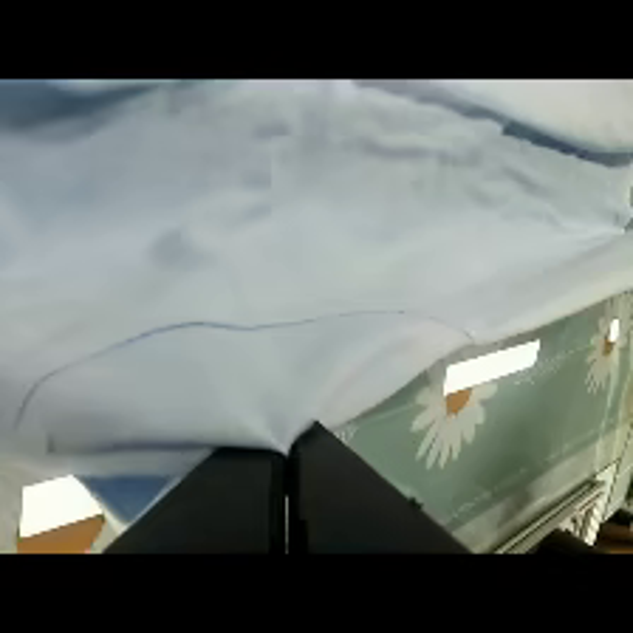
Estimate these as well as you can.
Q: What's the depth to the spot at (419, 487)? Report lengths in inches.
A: 19.3 in
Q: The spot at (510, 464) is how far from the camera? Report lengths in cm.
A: 60.3 cm
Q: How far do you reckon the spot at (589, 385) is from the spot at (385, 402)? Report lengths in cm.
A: 36.1 cm
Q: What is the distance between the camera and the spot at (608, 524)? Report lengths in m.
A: 0.903 m
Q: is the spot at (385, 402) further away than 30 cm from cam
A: yes
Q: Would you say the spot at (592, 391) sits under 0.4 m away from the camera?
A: no
